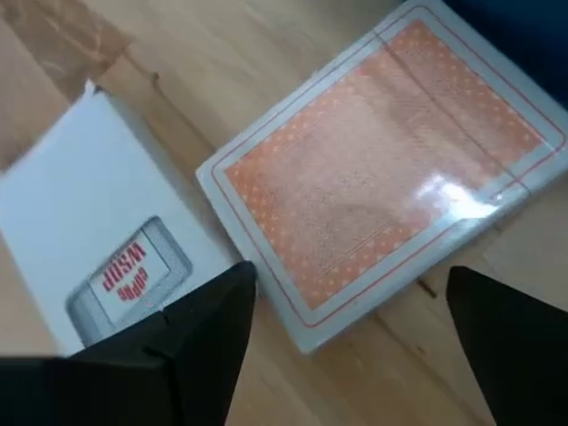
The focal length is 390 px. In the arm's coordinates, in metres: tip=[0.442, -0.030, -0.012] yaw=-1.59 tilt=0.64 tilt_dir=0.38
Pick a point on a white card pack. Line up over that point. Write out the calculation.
White card pack: pixel (98, 255)
Going straight down, the gripper lands at: (354, 279)
Offset right in the image ≈ -0.064 m
Offset up in the image ≈ 0.005 m
Image right, in the arm's axes = (cos(yaw), sin(yaw)) = (cos(-1.59), sin(-1.59)) = (-0.019, -1.000)
Image up, in the arm's axes = (-sin(yaw), cos(yaw)) = (1.000, -0.019)
Move = offset right × image right + offset up × image up = -0.064 × (-0.019, -1.000) + 0.005 × (1.000, -0.019) = (0.006, 0.064) m
Target = tip + move = (0.442, -0.030) + (0.006, 0.064) = (0.448, 0.034) m
Length of the move = √(0.006² + 0.064²) = 0.064 m
Lined up to begin with (within 0.02 m)? 0.064 ≥ 0.02, so no
